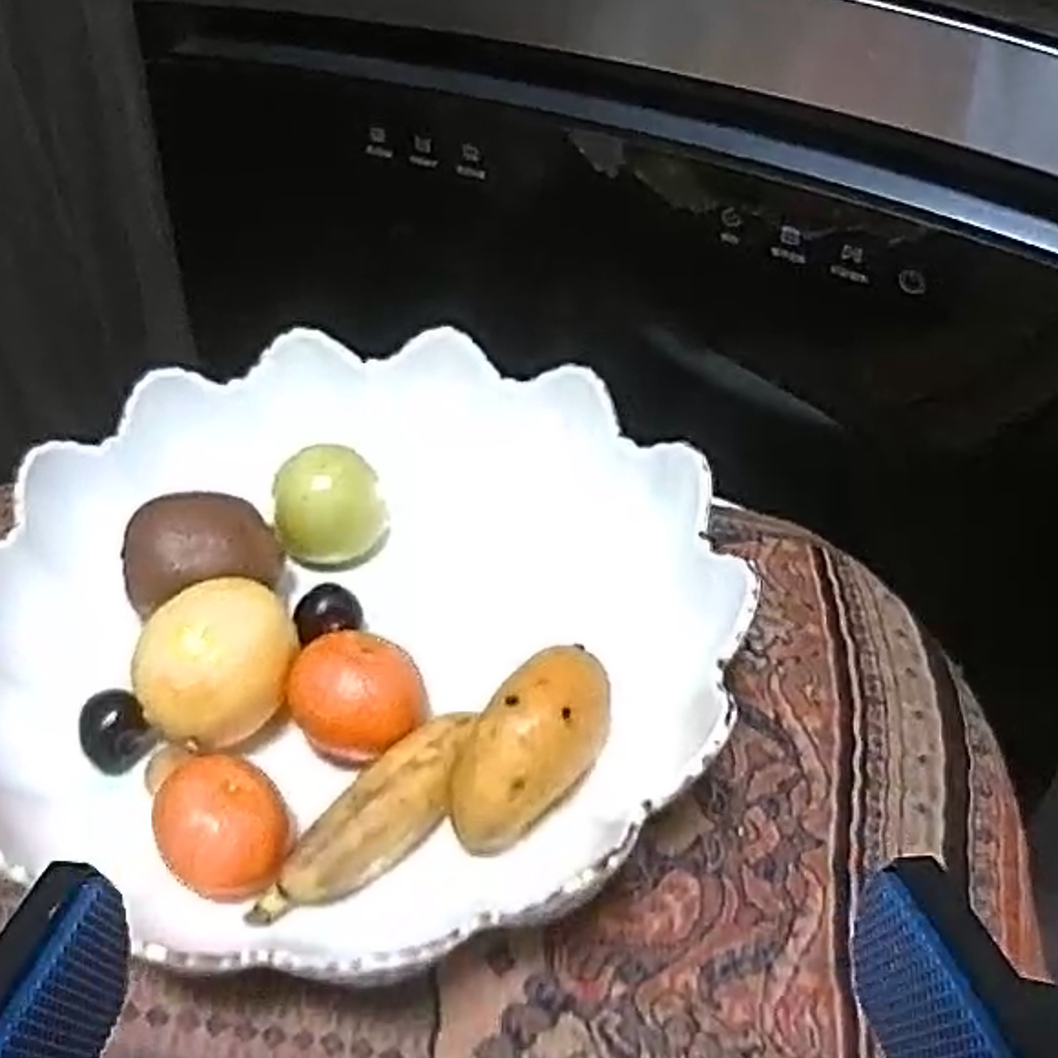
Which one is less deep in the scene, the small banana located at (x=371, y=812) or the dark dishwasher located at (x=712, y=223)?
small banana
what depth is the yellow fruit located at (x=214, y=661) at
Answer in mm.
371
Who's closer to the camera, the mango located at (x=531, y=748) or the green fruit located at (x=329, y=504)?
mango
Checking: how far is the white scalloped bowl located at (x=582, y=477) from my camera right now (mm)?
445
